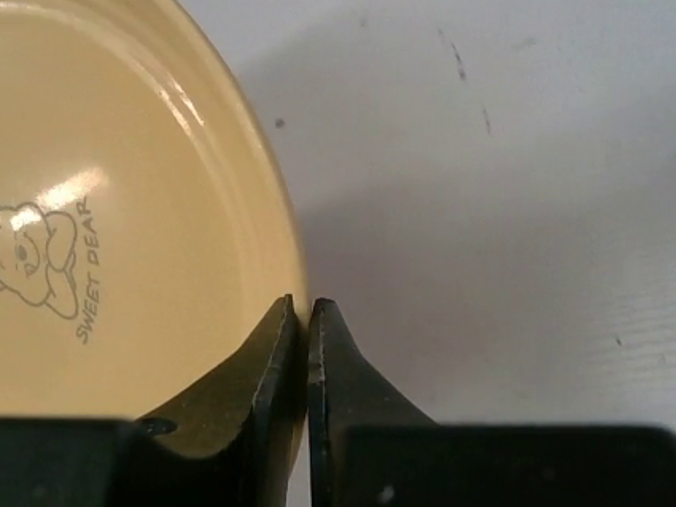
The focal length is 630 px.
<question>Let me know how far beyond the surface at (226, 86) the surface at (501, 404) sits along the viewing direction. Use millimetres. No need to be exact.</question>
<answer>118 mm</answer>
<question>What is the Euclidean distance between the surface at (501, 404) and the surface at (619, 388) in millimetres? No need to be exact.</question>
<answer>46 mm</answer>
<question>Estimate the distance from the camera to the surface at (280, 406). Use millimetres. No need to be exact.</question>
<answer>107 mm</answer>
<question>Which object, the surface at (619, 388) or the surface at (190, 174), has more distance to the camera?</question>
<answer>the surface at (619, 388)</answer>
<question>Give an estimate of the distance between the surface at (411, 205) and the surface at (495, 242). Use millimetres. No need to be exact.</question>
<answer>47 mm</answer>
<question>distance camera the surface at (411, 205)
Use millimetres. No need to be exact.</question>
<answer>302 mm</answer>
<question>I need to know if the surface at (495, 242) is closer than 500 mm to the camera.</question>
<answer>yes</answer>
